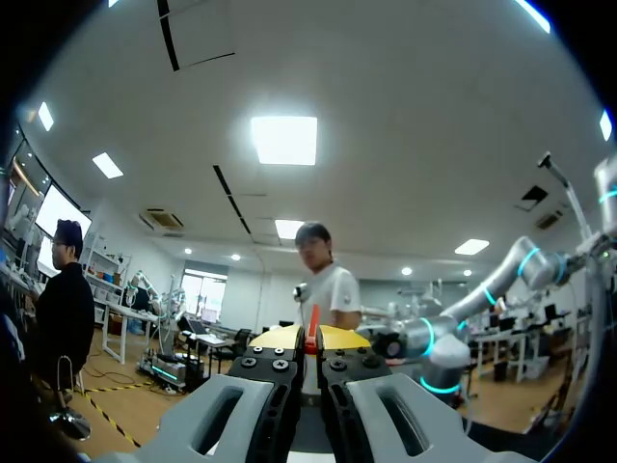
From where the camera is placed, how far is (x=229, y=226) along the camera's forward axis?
11.174 feet

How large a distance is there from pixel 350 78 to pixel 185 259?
19.150ft

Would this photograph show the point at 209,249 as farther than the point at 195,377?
Yes

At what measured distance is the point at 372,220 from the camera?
2930mm

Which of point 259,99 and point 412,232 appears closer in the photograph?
point 259,99

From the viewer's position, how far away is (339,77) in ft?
3.86

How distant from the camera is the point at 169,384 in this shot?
4.668ft

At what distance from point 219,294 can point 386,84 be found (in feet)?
17.68

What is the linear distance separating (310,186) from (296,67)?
143.7 cm

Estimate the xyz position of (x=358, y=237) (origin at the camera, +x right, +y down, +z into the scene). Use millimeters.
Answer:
(779, -8, 3465)

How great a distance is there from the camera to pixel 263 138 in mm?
1683

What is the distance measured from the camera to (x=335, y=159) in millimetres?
1976

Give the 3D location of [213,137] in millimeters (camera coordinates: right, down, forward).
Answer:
(-1002, -1018, 1707)

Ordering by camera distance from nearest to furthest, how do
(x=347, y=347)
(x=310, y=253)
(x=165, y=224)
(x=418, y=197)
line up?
(x=347, y=347), (x=310, y=253), (x=418, y=197), (x=165, y=224)

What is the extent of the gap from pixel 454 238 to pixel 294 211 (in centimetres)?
299.7

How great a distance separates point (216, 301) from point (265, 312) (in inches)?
53.46

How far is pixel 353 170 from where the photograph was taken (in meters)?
2.09

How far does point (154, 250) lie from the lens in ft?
13.51

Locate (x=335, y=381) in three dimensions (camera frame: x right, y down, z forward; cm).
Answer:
(0.7, 4.6, 5.4)

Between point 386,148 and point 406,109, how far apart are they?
480 mm

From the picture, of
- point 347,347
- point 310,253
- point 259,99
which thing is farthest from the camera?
point 259,99

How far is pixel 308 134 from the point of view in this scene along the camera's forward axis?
163.7 cm

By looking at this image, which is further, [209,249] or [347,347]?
[209,249]
